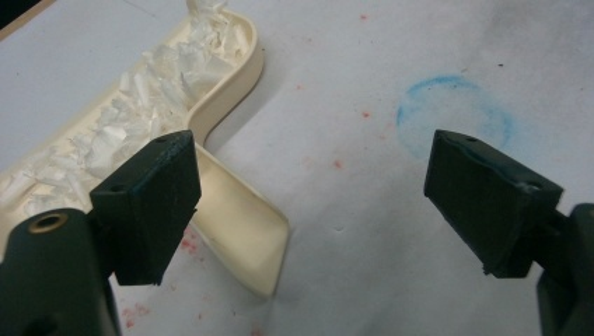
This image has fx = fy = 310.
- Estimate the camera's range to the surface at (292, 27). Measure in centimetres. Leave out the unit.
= 19.3
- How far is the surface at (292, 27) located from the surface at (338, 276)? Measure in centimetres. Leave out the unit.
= 15.4
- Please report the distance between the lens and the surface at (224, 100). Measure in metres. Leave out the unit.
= 0.160
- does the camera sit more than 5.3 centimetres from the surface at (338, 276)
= yes
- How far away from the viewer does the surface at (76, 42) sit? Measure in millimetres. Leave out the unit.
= 262
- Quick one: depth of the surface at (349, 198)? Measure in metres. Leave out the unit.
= 0.128
